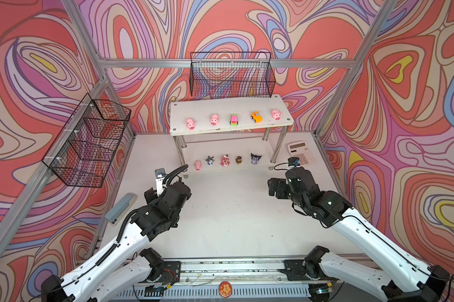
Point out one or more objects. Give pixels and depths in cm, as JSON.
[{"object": "orange toy car", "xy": [257, 118], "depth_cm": 77.5}, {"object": "dark purple figure toy", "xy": [255, 158], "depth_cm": 96.2}, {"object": "pink green toy car", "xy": [233, 121], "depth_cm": 74.9}]
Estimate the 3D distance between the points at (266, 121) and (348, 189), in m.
0.601
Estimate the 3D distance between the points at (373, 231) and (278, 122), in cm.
46.5
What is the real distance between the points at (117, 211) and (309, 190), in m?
0.772
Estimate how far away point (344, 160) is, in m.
1.024
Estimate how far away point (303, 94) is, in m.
1.066
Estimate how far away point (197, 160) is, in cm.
99.8
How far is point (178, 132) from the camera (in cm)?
75.2
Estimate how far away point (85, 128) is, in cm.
78.5
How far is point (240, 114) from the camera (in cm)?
81.5
